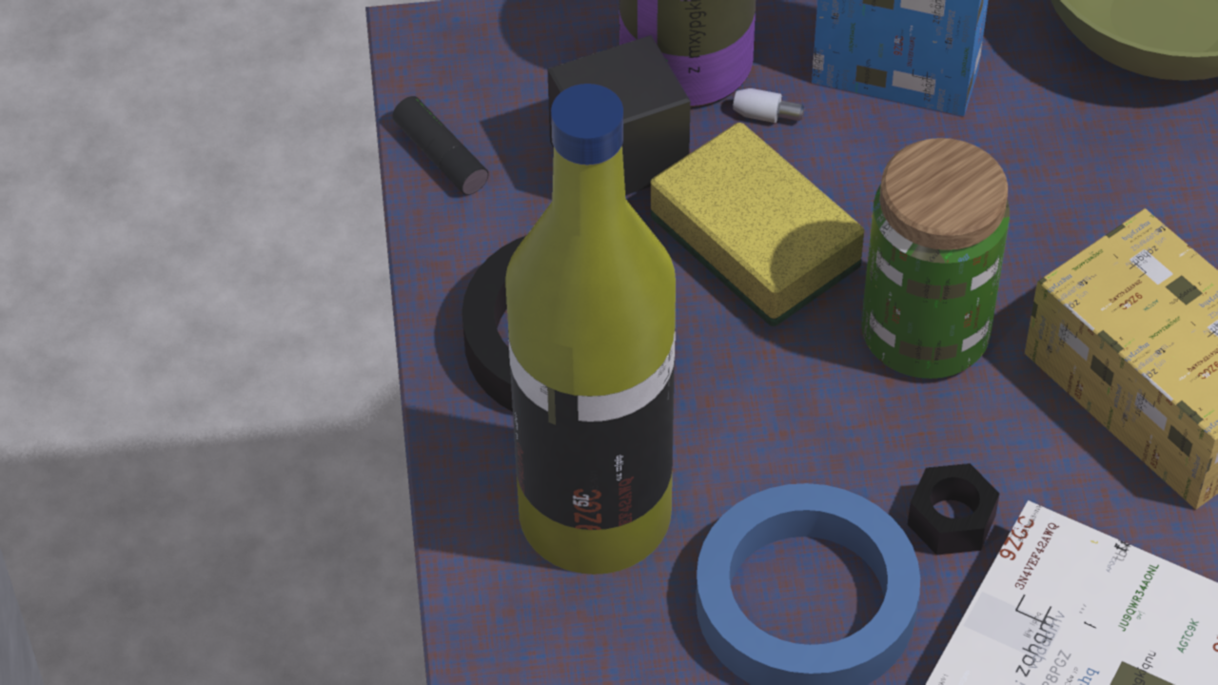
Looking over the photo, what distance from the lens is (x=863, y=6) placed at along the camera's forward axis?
5.188 ft

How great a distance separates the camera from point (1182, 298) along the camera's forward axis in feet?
4.83

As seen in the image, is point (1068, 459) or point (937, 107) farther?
point (937, 107)

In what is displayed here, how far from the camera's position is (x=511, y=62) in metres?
1.65

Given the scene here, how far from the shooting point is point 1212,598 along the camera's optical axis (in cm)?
141.2

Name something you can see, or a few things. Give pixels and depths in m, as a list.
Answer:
- bottle (592,355): 1.308 m
- nut (957,489): 1.469 m

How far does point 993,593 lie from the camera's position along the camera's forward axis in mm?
1415

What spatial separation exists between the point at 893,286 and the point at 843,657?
7.56 inches

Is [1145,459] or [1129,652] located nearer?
[1129,652]

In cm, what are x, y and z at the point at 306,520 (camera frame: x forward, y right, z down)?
(251.9, -25.6, 15.1)

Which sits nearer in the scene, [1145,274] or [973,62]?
[1145,274]

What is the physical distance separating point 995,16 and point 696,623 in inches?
17.06

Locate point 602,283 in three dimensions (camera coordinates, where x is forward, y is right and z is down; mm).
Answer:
(1288, -3, -26)

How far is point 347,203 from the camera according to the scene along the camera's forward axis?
2725mm

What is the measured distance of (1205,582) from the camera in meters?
1.42

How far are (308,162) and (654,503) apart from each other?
1.38 metres

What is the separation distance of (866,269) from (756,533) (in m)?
0.19

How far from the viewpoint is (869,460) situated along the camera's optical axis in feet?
4.90
